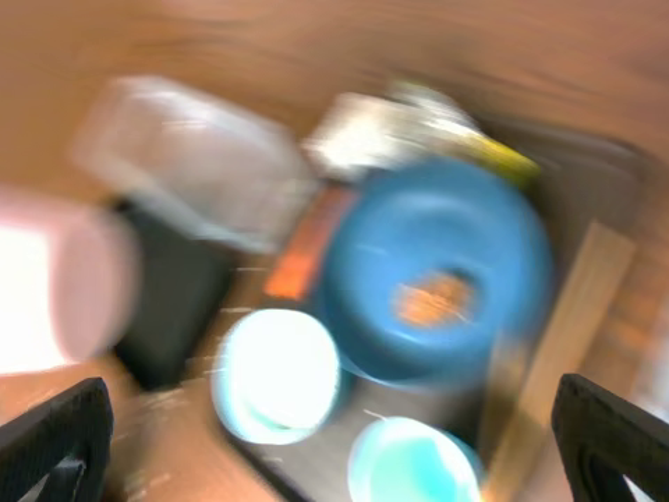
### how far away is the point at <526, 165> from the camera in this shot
It's roughly 41.0 centimeters from the lens.

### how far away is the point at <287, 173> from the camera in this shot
It's roughly 55.0 centimeters from the lens.

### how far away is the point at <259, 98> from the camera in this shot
It's roughly 62.8 centimeters from the lens.

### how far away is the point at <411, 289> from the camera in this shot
It's roughly 42.5 centimeters from the lens.

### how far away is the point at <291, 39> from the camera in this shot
It's roughly 63.7 centimeters from the lens.

